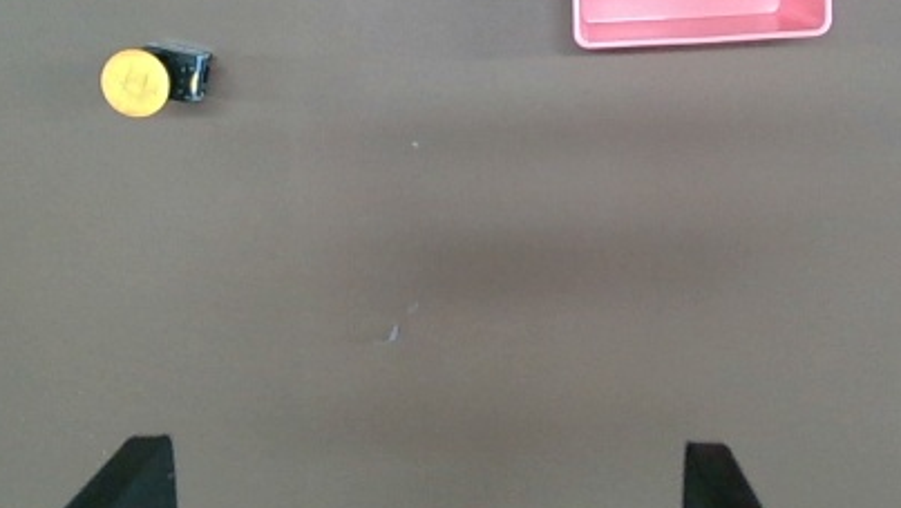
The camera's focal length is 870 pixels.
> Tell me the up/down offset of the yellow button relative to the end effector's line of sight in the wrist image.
up: 0.062 m
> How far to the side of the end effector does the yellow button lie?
left: 0.191 m
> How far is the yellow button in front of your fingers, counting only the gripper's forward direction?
about 0.339 m
